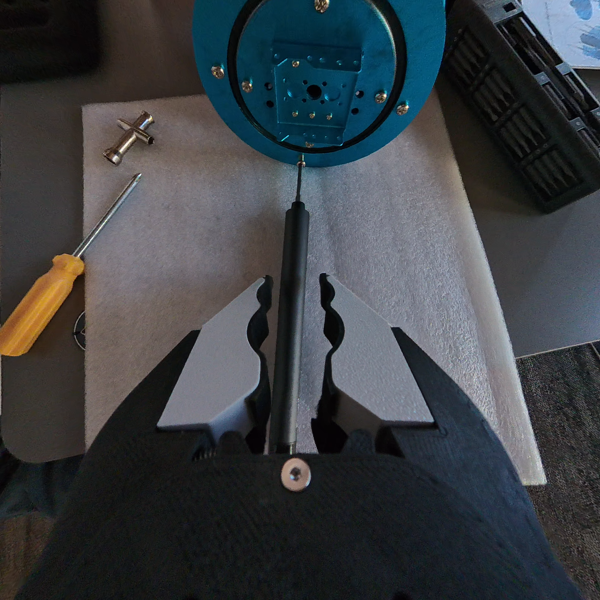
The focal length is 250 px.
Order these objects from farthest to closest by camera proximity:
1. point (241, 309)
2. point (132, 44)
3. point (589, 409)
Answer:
point (589, 409), point (132, 44), point (241, 309)

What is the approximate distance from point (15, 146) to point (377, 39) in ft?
0.857

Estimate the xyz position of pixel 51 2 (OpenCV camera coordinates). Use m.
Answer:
(-0.187, -0.225, 0.190)

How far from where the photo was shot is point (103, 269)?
17.3 centimetres

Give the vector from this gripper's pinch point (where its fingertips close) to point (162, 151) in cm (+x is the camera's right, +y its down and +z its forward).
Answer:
(-10.2, -9.9, 3.7)

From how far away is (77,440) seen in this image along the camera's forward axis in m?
0.156

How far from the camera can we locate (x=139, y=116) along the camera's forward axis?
0.640 feet

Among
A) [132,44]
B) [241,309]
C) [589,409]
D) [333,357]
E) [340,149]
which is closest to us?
[333,357]

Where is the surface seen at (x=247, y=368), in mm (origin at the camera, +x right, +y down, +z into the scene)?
(-16, 21, 78)

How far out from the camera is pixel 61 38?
0.615 feet

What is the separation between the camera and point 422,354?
3.26 inches

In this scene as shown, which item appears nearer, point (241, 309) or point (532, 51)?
point (241, 309)

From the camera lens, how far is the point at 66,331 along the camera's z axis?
0.168 metres

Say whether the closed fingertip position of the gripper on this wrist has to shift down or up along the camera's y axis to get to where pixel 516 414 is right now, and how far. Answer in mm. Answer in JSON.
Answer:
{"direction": "down", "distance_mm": 89}

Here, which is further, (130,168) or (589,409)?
(589,409)

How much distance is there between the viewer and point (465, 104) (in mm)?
210

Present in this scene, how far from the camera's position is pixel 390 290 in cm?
17.7

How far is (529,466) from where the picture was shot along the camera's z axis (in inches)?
6.33

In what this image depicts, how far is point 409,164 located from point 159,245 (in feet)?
0.646

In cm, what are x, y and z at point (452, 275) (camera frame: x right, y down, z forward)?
(10.9, -1.8, 18.1)

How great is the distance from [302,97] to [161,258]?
0.433 ft

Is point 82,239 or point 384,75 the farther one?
point 82,239

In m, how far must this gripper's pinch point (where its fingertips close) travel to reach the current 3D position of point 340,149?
0.090

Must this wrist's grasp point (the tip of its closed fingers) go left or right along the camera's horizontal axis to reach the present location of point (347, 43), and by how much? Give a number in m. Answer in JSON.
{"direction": "right", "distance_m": 0.022}

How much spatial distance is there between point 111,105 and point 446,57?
0.891 feet

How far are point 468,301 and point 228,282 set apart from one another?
17.0 centimetres

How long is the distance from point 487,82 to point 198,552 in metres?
0.299
